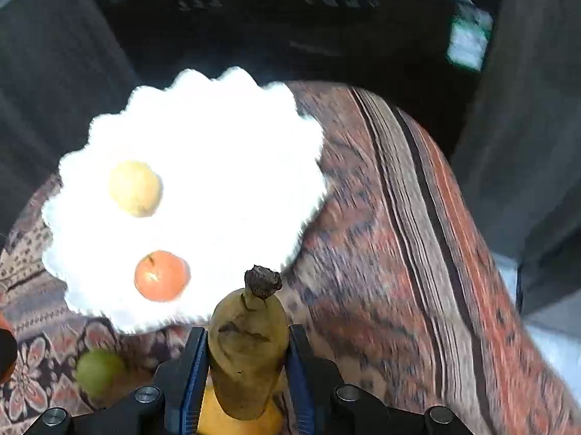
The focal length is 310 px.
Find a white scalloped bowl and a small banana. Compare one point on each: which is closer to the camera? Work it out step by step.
White scalloped bowl: at (230, 148), depth ≈ 31.9 cm
Small banana: at (247, 334), depth ≈ 9.6 cm
Compare the depths: 9.6 < 31.9
Answer: small banana
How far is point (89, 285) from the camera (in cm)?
26.4
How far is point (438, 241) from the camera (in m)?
0.245
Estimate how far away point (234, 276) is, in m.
0.269
